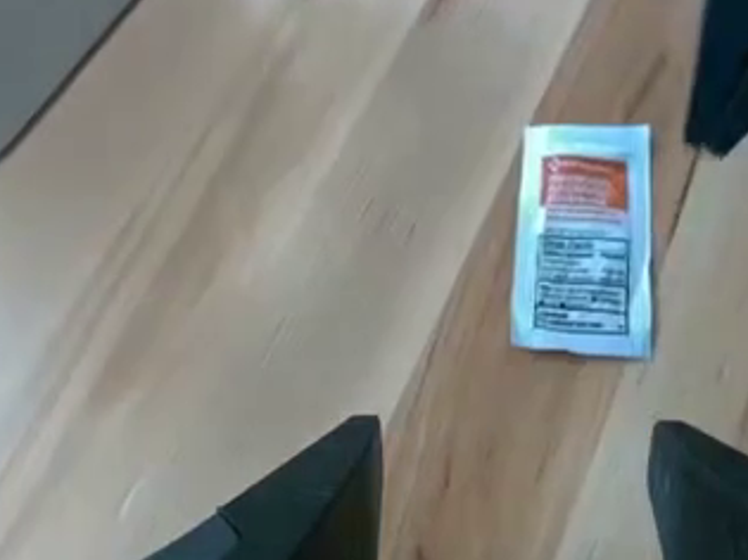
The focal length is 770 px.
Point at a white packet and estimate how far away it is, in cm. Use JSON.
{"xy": [582, 297], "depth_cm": 18.1}
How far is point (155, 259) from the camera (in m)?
0.197
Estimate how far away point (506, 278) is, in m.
0.185
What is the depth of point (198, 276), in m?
0.193
